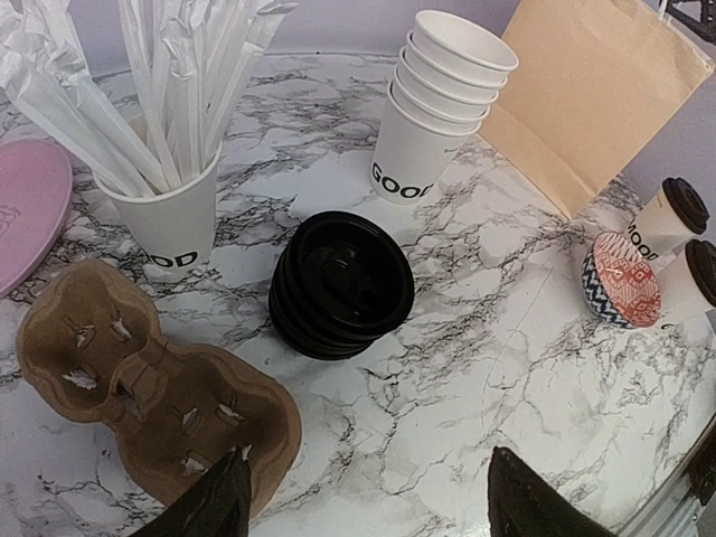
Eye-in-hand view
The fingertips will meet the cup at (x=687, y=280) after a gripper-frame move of 36.2 cm right, 5.0 cm down and 22.7 cm forward.
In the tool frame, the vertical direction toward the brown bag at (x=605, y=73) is up.
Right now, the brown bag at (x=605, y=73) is 42.0 cm from the gripper tips.
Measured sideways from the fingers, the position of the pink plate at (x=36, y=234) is 30.6 cm left.
